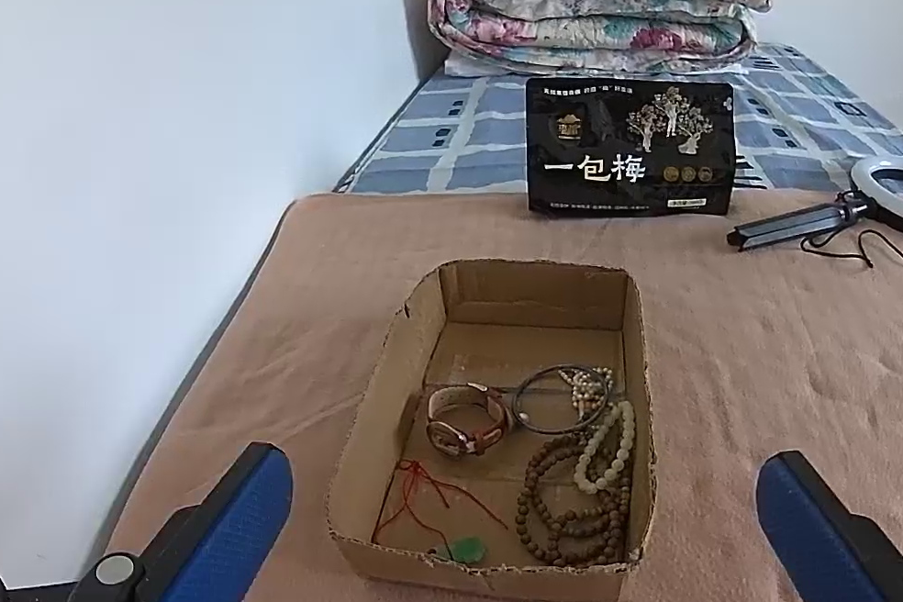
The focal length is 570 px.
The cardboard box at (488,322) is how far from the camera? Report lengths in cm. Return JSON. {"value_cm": 48.8}
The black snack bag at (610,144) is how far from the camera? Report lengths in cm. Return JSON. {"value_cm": 59.8}
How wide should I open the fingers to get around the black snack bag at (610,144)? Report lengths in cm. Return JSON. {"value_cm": 14.8}
